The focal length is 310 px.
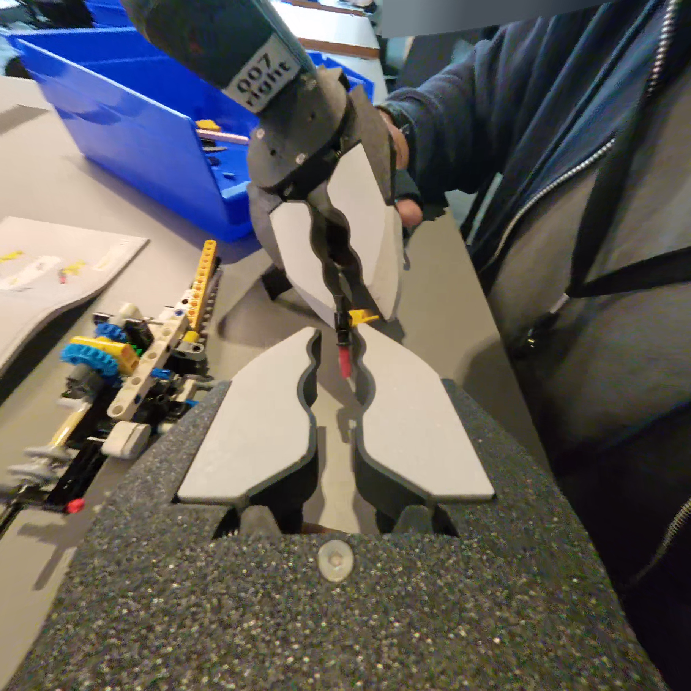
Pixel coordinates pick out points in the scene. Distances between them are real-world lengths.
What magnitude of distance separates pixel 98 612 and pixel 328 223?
0.681ft

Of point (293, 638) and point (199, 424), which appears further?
point (199, 424)

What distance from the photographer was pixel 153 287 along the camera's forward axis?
0.811ft

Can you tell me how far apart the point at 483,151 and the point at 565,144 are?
0.525ft

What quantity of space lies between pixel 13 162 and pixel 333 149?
0.417m

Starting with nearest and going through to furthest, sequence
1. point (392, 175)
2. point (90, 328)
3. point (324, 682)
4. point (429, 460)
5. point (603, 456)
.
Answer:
1. point (324, 682)
2. point (429, 460)
3. point (392, 175)
4. point (603, 456)
5. point (90, 328)

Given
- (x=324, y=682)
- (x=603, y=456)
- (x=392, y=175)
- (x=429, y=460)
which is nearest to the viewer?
(x=324, y=682)

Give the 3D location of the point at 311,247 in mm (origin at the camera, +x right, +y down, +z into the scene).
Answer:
(-19, -55, 171)

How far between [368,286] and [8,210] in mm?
373

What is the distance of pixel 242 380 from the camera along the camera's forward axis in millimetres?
94

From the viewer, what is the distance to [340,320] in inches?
5.79

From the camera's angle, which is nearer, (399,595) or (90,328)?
(399,595)

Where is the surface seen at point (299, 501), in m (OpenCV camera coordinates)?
(-0.011, 0.038, 0.073)

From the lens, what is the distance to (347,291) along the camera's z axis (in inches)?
10.42

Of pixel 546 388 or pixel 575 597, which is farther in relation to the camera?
pixel 546 388

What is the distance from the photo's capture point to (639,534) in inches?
6.12

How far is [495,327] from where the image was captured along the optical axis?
0.265m

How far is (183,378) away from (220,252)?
14.5 cm

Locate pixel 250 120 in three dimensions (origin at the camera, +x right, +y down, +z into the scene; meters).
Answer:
(-0.128, -0.302, 0.413)

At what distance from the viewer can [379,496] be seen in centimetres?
7.2

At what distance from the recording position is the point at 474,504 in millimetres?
62

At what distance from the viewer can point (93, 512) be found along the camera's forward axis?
14.7 centimetres

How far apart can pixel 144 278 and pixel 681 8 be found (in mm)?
365
